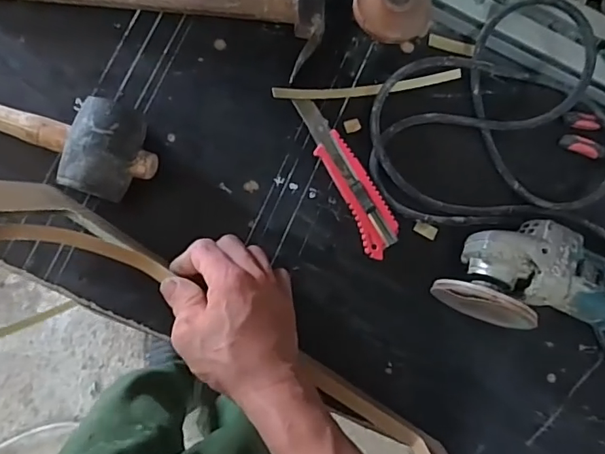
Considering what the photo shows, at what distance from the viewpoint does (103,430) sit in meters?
0.671

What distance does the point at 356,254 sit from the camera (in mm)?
494

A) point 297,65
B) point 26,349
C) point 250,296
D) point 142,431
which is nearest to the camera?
point 250,296

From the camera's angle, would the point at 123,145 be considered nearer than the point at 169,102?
Yes

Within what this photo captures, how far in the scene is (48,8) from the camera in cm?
47.7

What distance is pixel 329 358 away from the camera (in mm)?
480

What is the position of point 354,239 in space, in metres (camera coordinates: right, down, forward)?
(0.052, 0.012, 0.492)

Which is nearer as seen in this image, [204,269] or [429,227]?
[204,269]

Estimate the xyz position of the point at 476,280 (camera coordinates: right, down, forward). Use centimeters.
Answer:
(15.9, 4.9, 45.7)

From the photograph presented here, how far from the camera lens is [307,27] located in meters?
0.472

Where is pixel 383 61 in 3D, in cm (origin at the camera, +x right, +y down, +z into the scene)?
(8.4, -17.2, 51.0)

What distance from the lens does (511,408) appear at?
19.55 inches

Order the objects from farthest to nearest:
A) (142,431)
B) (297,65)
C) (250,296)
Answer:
(142,431) > (297,65) > (250,296)

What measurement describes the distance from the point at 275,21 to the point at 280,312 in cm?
28.0

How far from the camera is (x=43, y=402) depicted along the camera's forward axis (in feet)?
4.177

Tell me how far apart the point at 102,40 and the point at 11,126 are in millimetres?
118

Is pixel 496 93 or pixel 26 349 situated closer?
pixel 496 93

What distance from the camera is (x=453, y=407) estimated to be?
1.604ft

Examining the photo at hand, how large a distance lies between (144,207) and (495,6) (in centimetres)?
39.3

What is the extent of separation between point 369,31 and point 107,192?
0.266 metres

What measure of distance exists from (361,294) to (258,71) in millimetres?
242

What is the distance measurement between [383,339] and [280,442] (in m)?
0.173

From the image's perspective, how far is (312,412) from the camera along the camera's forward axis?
1.194 feet
